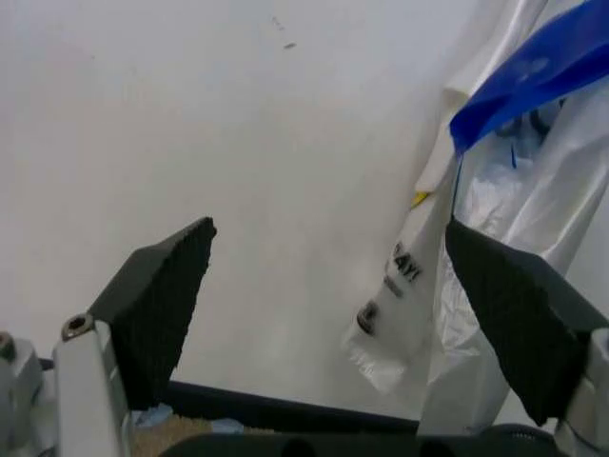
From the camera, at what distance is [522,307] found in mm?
88

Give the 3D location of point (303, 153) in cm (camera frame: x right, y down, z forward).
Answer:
(0.0, -6.5, 35.3)

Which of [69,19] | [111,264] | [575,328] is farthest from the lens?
[111,264]

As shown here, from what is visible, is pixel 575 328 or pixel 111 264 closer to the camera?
pixel 575 328

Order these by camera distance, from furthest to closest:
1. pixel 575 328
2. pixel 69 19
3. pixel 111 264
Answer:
pixel 111 264
pixel 69 19
pixel 575 328

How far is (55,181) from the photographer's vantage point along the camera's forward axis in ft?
1.109

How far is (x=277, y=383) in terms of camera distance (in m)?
0.432

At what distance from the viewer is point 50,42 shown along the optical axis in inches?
11.71

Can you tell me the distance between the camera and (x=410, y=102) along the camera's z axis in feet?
1.117

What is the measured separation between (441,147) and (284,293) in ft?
0.733

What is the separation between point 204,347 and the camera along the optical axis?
0.420 m

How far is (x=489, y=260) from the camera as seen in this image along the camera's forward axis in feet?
0.331

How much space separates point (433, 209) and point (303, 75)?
17.0cm

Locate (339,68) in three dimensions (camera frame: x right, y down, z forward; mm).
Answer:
(39, -129, 329)

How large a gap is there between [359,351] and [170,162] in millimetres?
270

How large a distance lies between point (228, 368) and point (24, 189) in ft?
0.936

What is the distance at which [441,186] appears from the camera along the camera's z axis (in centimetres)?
30.7

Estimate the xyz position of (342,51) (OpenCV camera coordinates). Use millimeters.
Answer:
(41, -140, 323)

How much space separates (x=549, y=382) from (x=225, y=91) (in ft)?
1.042

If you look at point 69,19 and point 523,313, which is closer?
point 523,313

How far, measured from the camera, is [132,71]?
1.022 feet

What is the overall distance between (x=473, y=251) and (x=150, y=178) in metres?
0.335

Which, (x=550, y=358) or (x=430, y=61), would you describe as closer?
(x=550, y=358)
